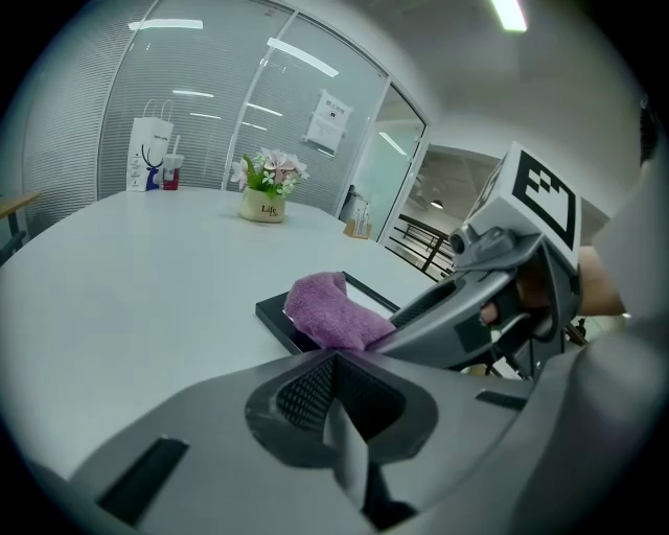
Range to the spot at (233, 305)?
5.2 inches
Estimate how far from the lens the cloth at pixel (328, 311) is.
3.7 inches
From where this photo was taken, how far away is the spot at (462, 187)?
104.5 inches
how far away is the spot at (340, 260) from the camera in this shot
12.5 inches
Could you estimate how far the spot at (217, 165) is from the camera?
35.0 inches
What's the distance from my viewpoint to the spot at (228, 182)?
39.0 inches
